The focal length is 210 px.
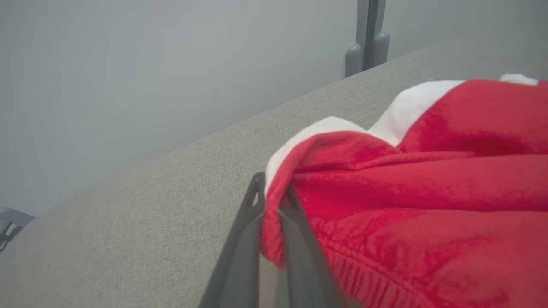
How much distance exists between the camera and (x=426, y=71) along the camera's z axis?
19.1 cm

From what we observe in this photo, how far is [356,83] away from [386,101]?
0.132 feet

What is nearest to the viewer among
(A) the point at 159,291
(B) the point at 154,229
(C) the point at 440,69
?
(A) the point at 159,291

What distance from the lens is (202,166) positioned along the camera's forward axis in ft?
0.63

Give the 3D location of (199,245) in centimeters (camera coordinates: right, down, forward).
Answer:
(-5.2, 5.6, 14.4)

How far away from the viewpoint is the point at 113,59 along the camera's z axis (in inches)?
12.14

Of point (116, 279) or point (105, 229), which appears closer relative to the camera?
point (116, 279)

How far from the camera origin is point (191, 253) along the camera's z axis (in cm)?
14.3

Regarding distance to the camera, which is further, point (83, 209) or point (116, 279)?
point (83, 209)

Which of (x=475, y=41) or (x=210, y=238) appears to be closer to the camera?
(x=210, y=238)

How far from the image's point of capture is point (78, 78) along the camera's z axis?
0.31m

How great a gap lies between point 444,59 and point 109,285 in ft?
1.12

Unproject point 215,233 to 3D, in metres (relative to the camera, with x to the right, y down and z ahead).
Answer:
(-0.041, 0.048, 0.146)

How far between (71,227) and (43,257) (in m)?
0.03

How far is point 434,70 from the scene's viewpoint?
0.617 ft

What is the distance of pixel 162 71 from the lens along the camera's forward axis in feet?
1.12

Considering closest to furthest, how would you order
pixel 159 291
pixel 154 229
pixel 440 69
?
pixel 159 291, pixel 154 229, pixel 440 69

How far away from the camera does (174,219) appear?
0.16 meters

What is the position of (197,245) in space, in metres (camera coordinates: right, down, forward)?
(-0.053, 0.056, 0.144)

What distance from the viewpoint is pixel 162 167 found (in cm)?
21.1

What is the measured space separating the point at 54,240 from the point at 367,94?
1.076 feet

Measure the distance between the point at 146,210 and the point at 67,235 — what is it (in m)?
0.09

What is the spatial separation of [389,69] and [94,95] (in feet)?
1.39
